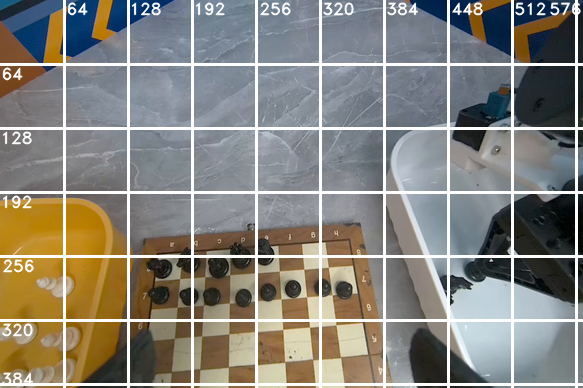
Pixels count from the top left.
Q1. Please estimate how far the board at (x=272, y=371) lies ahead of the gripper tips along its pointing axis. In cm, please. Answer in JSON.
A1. {"estimate_cm": 8.4}

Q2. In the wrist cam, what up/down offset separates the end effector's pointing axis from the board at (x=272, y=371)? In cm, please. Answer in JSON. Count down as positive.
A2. {"down_cm": 15.2}

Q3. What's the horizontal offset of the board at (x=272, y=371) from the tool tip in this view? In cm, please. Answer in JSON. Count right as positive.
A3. {"right_cm": -0.9}

